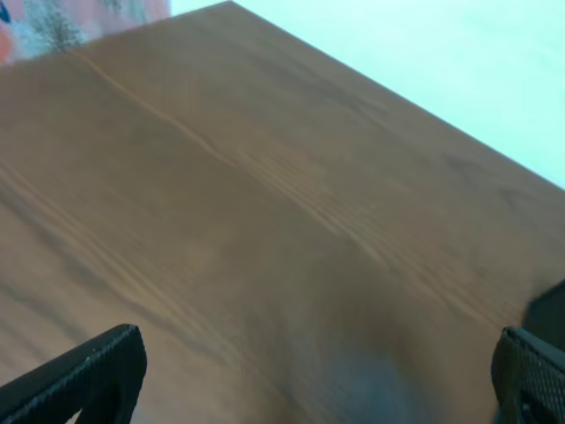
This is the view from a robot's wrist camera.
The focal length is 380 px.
the surface at (213, 163) distance from lens: 45.6 centimeters
range to the surface at (300, 227): 41.9 centimeters
camera depth of the surface at (284, 229): 41.5 centimeters
depth of the surface at (536, 271): 44.9 centimeters
